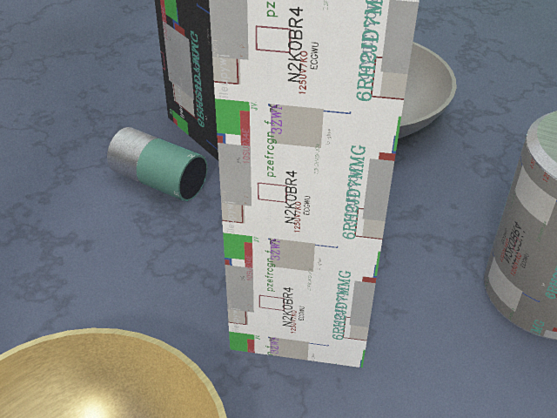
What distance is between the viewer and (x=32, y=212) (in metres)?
0.46

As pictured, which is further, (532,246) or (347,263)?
(532,246)

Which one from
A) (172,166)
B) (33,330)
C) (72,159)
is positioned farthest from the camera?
(72,159)

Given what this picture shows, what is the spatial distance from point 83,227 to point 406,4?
28.5 cm

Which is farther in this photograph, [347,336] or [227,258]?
[347,336]

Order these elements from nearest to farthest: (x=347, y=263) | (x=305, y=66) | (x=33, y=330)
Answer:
(x=305, y=66) → (x=347, y=263) → (x=33, y=330)

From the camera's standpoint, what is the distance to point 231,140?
279 mm

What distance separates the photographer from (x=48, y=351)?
32.6cm

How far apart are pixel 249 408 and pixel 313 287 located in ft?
0.24

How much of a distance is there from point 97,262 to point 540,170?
0.26 meters

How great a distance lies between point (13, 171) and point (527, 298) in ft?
1.15

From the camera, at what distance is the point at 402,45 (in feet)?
0.79

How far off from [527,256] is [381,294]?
0.09 m

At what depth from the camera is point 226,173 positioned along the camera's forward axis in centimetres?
29.1

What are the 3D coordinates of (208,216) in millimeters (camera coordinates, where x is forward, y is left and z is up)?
(455, 46, -5)

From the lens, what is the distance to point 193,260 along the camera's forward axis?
0.42 metres

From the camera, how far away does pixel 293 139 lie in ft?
0.90

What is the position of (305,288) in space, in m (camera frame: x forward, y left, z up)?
(0.331, -0.013, -0.038)

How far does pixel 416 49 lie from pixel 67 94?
0.29 metres

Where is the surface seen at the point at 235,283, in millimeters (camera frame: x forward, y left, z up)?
(337, 21, -37)

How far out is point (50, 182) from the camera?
479 millimetres

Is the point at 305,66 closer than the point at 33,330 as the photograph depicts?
Yes

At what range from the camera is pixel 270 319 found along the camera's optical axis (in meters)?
0.35
